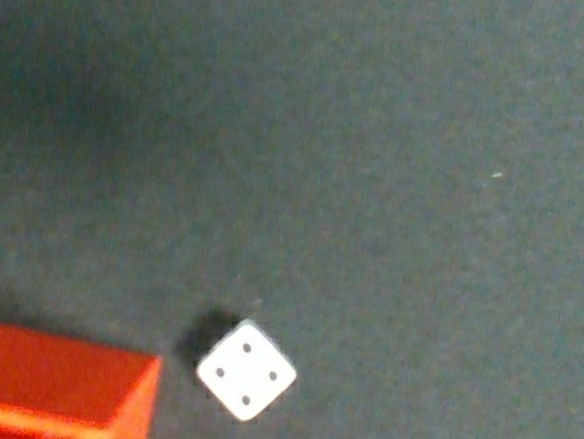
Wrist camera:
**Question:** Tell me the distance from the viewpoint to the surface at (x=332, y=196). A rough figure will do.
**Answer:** Estimated at 23cm.

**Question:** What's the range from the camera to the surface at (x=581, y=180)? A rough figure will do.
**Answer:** Approximately 24cm.

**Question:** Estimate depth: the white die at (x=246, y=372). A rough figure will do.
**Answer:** Its depth is about 22cm.

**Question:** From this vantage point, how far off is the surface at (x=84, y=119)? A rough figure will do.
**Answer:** Maybe 23cm.

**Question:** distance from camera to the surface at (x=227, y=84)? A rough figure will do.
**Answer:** Maybe 23cm.

